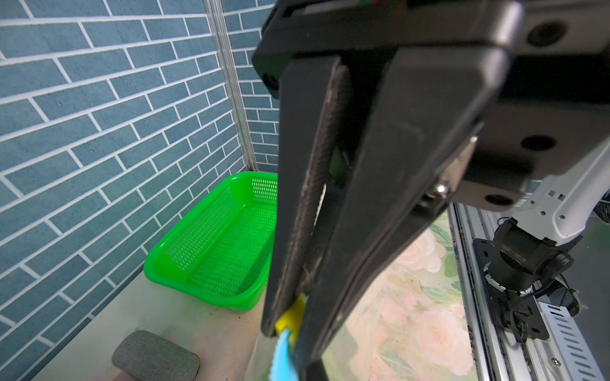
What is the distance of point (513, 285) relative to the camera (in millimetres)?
377

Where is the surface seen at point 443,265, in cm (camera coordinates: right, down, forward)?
(31.8, 12.4, 46.5)

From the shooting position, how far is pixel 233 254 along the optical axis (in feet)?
1.770

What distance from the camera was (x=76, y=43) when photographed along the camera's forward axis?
37.2cm

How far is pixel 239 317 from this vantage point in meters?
0.423

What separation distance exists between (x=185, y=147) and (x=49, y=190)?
0.292 metres

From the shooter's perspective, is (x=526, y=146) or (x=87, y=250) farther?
(x=87, y=250)

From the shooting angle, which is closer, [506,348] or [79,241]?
[506,348]

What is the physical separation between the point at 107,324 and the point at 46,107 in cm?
39.2

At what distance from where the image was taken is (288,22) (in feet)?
0.215

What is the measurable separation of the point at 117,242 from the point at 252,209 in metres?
0.330

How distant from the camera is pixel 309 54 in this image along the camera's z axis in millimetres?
60

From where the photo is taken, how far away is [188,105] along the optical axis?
59.8 cm

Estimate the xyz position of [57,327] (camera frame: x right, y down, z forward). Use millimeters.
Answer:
(-464, 220, 408)

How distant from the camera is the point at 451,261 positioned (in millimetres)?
470

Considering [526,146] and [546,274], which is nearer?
[526,146]

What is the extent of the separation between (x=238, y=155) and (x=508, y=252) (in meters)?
0.800

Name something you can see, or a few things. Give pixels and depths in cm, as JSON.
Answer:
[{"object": "green perforated basket", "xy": [224, 243], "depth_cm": 56.6}, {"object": "blue zip strip", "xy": [282, 353], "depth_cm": 7.4}]
